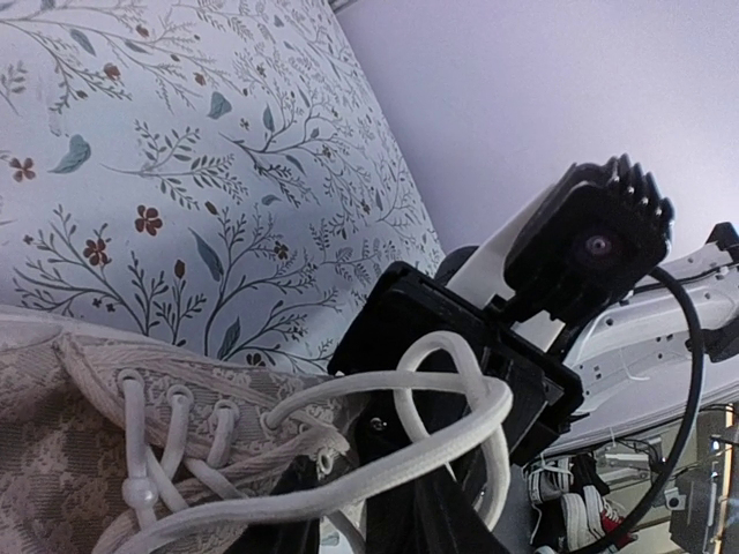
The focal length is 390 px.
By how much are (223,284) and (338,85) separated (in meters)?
0.39

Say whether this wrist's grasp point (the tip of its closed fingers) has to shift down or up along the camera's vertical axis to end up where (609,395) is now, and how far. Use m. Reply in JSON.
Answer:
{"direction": "down", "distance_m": 0.095}

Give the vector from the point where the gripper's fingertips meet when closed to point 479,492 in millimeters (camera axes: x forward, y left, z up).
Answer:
(6, -33, -13)

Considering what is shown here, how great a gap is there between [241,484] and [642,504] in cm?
12.7

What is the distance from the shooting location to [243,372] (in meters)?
0.13

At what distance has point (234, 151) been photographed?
0.830 ft

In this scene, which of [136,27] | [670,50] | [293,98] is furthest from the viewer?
[670,50]

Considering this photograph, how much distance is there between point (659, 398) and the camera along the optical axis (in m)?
0.62

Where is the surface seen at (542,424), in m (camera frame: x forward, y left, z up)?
(0.145, -0.073, -0.064)

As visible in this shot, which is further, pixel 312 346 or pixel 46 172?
pixel 312 346

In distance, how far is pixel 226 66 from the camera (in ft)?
0.90

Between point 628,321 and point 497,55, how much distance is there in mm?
552

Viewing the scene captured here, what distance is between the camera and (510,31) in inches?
22.90

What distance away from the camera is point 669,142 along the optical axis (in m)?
0.52

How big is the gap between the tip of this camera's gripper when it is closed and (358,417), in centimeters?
5.5

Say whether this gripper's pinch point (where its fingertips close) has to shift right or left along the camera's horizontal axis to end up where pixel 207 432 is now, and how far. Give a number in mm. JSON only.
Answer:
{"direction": "left", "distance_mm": 46}

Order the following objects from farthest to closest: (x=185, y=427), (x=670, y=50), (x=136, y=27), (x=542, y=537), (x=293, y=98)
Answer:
(x=542, y=537), (x=670, y=50), (x=293, y=98), (x=136, y=27), (x=185, y=427)

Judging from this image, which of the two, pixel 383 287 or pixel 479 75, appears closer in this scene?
pixel 383 287

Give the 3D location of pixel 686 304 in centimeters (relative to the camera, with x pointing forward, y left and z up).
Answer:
(10.8, -11.4, -1.2)

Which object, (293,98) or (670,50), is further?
(670,50)

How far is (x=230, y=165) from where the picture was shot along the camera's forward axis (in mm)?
244

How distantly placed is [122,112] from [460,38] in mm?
634

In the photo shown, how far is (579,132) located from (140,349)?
0.70 m

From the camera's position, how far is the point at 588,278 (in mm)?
105

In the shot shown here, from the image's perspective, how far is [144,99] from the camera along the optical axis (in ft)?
0.62

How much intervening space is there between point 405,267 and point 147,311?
0.12 m

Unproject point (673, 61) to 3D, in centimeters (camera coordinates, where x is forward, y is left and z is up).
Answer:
(48.1, -54.6, 37.3)
